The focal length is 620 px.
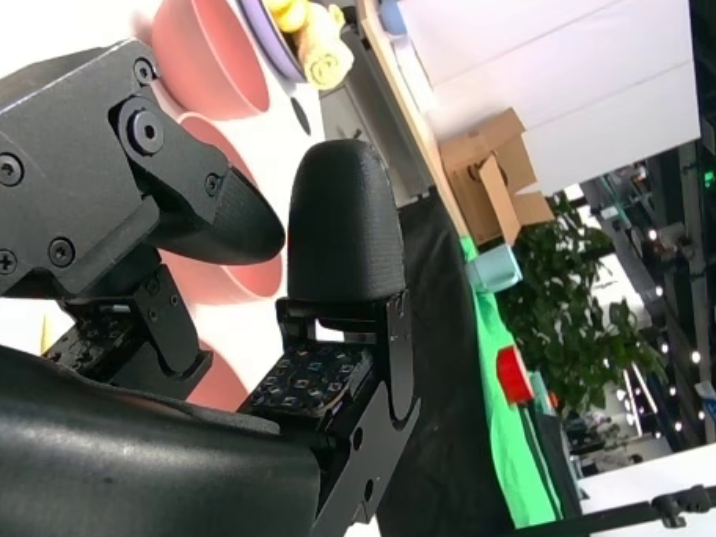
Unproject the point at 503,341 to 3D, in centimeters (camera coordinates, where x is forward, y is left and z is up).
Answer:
(117.4, -27.3, -13.9)

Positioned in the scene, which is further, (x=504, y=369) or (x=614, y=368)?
(x=614, y=368)

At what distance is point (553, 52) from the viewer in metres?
2.253

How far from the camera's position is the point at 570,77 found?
231.7cm

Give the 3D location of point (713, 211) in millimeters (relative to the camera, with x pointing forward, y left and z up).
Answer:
(4712, -2638, 421)

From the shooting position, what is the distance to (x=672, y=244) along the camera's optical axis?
4.810m

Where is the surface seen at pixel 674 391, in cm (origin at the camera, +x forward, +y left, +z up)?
(481.6, -245.0, -95.8)

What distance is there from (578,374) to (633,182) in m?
1.693

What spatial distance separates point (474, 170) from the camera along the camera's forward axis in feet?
7.415

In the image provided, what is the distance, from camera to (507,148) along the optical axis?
2.319 meters

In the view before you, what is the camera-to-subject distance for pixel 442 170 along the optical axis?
2.242 meters

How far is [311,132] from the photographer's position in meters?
0.854

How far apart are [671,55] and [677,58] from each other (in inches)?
1.22

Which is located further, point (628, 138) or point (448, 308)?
point (628, 138)

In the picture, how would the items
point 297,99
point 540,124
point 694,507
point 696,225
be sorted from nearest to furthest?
1. point 694,507
2. point 297,99
3. point 540,124
4. point 696,225

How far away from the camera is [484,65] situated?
2.257 meters

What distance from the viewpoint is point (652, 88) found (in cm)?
236.9

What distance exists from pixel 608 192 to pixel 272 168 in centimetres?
448.6

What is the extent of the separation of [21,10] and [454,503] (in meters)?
0.787

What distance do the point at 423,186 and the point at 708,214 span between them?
345.6 cm

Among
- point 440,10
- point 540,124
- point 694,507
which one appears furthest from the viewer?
point 540,124

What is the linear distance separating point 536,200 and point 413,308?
1555 millimetres
